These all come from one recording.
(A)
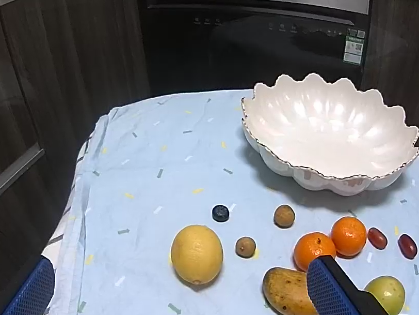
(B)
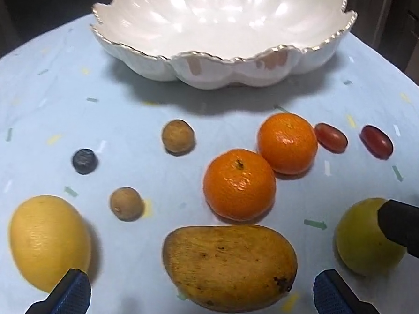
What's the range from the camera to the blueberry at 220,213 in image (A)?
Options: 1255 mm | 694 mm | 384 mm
384 mm
